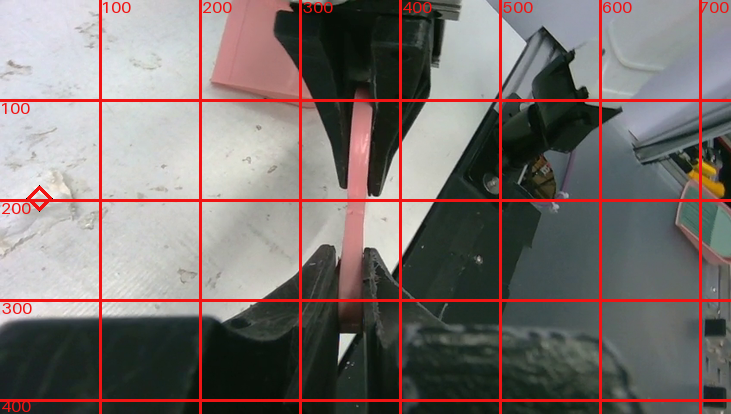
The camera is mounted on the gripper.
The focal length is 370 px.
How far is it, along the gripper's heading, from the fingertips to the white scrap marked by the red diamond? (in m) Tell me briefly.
0.081 meters ahead.
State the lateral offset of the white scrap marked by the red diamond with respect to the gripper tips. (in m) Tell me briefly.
0.216 meters left or so.
